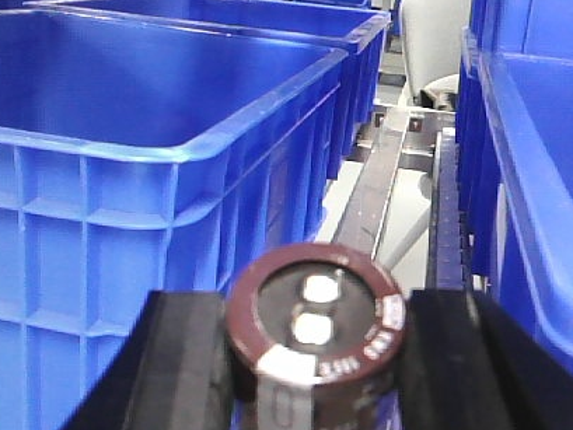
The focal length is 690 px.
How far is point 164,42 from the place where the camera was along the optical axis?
2.115 feet

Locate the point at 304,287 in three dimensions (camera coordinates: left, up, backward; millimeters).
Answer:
(-3, -11, -106)

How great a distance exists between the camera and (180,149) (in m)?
0.263

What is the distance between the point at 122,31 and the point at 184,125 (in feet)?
0.345

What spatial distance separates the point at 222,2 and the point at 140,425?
991mm

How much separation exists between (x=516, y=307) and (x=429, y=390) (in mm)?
177

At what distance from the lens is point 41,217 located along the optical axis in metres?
0.275

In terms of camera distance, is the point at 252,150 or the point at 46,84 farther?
the point at 46,84

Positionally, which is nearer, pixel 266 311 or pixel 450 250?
pixel 266 311

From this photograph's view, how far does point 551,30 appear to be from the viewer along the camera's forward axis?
0.570m

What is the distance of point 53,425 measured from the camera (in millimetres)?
315

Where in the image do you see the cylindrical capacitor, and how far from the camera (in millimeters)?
(315, 377), 94 millimeters

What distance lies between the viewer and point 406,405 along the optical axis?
0.324ft

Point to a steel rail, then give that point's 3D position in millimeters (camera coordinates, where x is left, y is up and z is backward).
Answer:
[378,191], at (-94, 24, -700)

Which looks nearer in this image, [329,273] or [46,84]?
[329,273]

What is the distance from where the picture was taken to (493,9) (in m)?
0.589

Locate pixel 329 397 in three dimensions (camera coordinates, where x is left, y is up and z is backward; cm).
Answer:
(-0.6, -2.4, -9.6)

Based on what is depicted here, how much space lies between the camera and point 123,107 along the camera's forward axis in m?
0.678

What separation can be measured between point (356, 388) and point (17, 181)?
8.09 inches
